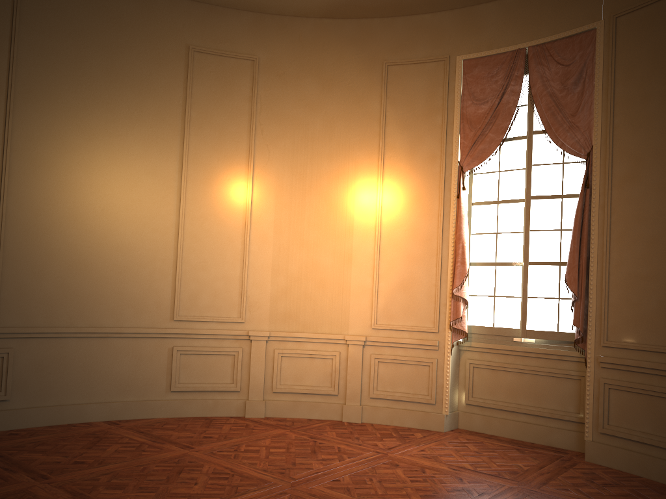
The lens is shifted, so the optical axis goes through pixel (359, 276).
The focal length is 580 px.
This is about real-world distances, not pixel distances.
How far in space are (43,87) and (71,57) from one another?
404 mm

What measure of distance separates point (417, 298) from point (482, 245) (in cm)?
85

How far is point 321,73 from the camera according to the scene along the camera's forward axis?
6167mm

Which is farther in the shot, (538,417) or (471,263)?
(471,263)

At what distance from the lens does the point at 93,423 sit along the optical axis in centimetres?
535

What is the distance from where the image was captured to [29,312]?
5115 millimetres

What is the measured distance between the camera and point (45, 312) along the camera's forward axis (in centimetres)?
520

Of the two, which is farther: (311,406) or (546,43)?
(311,406)

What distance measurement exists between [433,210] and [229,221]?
211cm

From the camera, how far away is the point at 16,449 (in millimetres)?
4404

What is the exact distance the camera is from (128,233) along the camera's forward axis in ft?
18.5

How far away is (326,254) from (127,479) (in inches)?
118

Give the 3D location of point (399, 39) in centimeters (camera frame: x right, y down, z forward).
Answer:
(42, -249, 606)

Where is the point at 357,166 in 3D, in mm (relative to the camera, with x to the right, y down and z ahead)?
(-24, -1156, 6086)

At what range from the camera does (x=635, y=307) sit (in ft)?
15.1

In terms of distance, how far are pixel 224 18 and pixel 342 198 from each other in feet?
7.39

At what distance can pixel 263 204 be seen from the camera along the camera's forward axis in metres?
6.08

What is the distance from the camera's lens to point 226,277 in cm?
598

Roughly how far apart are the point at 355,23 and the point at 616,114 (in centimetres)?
291

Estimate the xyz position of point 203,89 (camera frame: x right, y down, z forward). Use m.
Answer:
(-1.61, -1.93, 5.96)
